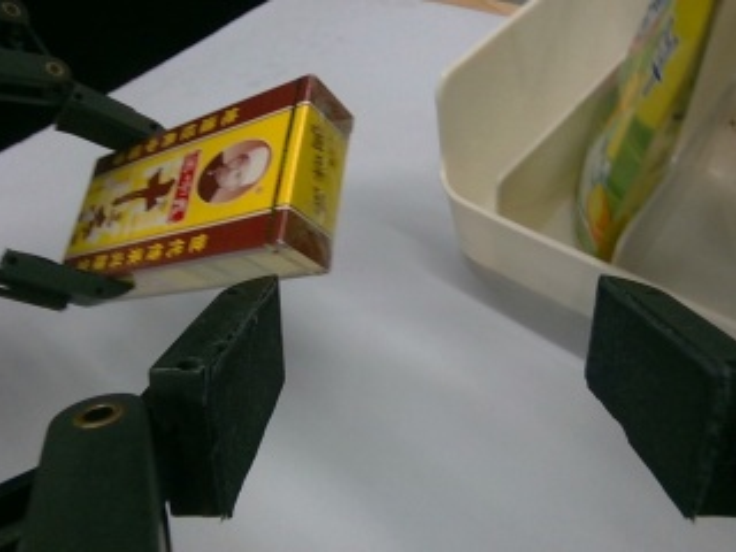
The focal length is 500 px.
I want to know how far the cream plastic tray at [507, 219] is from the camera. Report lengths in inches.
Maybe 8.0 inches.
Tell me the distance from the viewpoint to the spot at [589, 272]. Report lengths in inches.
The camera is 7.3 inches from the spot at [589, 272].
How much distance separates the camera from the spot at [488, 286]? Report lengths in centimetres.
About 24.5 centimetres from the camera.
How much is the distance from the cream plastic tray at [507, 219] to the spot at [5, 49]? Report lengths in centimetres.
19.4 centimetres or so.
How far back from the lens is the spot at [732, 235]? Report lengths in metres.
0.233 metres or so.
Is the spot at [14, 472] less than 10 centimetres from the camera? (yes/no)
No
